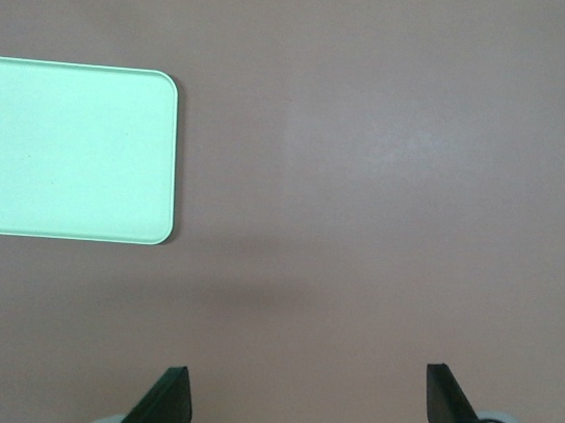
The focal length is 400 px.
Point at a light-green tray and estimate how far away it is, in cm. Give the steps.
Position in the image: (88, 130)
Endpoints: (83, 238), (89, 66)
Size in pixels = sqrt((89 - 83)**2 + (238 - 66)**2) = 172 px
Actual size ~ 26.4 cm
Depth = focal length * actual size / size in pixels = 400 * 26.4 / 172 = 61.4 cm
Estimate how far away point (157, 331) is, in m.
0.648
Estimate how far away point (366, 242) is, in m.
0.642
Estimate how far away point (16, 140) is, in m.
0.609
